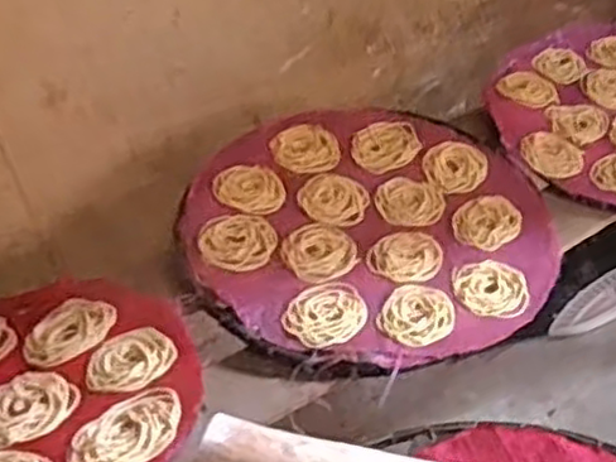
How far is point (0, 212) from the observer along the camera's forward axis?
1.063m

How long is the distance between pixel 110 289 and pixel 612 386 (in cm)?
65.4

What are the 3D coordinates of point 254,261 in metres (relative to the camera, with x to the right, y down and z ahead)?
(-0.044, 0.029, 0.833)

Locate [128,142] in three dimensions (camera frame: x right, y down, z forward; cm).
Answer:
(-19.7, -10.3, 108.9)

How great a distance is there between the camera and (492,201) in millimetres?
865

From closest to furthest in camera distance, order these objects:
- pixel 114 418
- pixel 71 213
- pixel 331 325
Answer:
pixel 114 418
pixel 331 325
pixel 71 213

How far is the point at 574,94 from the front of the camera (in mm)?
999

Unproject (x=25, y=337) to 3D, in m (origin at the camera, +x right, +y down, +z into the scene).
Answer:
(-0.222, 0.090, 0.790)

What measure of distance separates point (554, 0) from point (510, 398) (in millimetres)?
605

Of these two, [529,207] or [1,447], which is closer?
[1,447]

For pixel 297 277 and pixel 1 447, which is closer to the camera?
pixel 1 447

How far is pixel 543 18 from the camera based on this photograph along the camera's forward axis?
1.260 meters

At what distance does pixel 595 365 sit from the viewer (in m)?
1.125

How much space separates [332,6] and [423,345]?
0.534m

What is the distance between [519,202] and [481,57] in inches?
16.89

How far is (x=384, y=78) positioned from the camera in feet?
3.916

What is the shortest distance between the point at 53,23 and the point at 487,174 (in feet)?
1.577

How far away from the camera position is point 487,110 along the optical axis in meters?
0.967

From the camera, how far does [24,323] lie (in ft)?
2.642

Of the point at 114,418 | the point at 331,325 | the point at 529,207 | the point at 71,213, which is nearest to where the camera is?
the point at 114,418

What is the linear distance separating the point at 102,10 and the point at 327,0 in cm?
26.3

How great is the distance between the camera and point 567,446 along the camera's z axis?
582mm

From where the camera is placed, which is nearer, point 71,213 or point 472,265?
point 472,265
